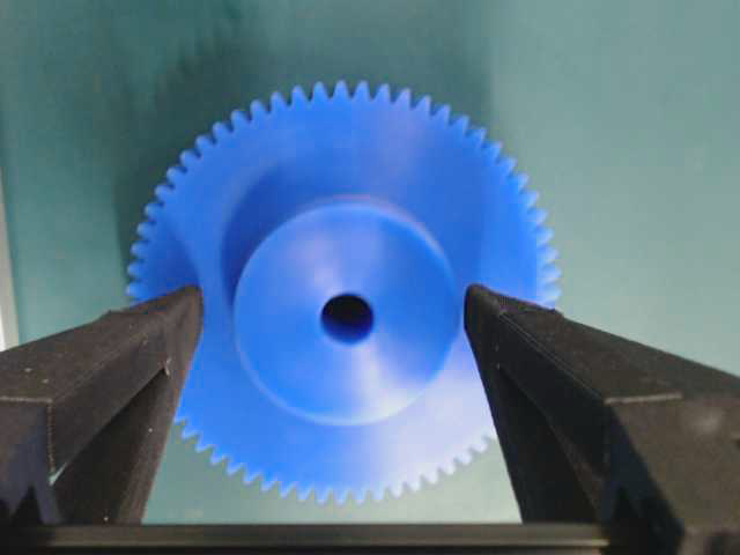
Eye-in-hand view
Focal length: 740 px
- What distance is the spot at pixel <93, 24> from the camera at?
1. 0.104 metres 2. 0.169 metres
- 2
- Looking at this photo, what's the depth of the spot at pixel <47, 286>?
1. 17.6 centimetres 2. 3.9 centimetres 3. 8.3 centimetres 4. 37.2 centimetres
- 1
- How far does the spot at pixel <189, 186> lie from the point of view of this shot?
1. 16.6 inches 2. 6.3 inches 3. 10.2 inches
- 2
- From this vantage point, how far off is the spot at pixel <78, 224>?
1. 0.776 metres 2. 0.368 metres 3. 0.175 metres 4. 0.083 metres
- 3
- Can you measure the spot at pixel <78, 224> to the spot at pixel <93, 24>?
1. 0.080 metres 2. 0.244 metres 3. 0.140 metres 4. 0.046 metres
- 4
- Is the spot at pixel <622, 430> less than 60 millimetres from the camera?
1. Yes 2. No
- 2
